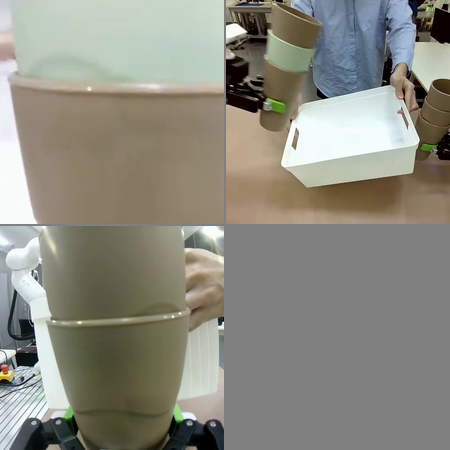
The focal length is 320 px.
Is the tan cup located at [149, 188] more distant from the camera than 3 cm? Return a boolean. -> True
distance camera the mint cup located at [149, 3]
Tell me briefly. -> Approximately 5.8 cm.
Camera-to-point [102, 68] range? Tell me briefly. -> It's about 6.3 cm away.
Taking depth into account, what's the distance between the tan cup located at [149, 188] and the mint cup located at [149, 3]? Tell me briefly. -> approx 3.7 cm
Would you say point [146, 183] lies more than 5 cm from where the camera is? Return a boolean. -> True
